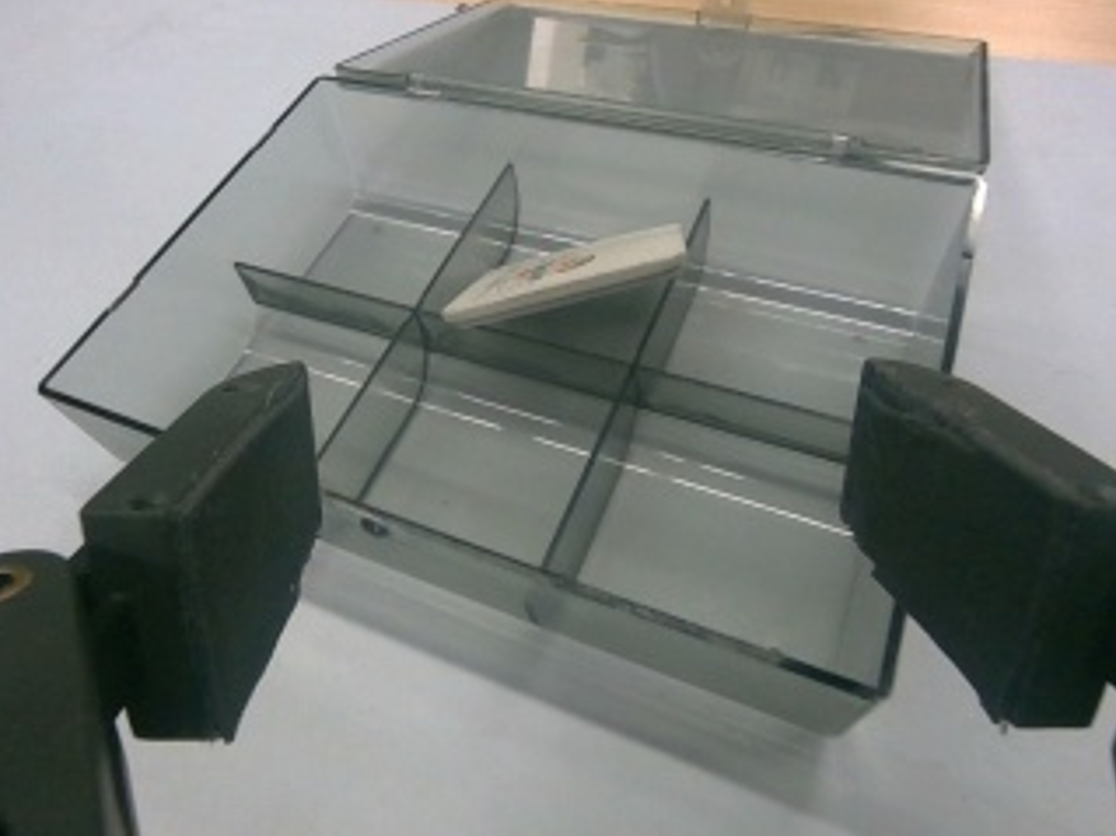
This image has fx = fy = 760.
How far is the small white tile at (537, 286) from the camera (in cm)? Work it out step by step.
Physical size ≈ 5.7 cm
Edges: (441, 313), (684, 245)
Size in pixels = √((684 − 441)² + (313 − 245)²) = 252 px
Distance from the camera = focal length × physical size / size in pixels = 760 × 5.7 / 252 = 17.2 cm
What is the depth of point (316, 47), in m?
0.326
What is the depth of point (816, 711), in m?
0.132
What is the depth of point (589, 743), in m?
0.156
